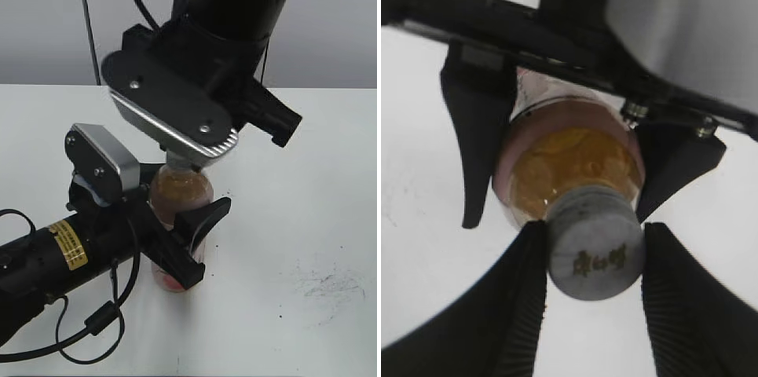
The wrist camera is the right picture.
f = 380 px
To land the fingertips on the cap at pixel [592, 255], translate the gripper 1 millimetre to the left, 15 millimetres up and 21 millimetres back.
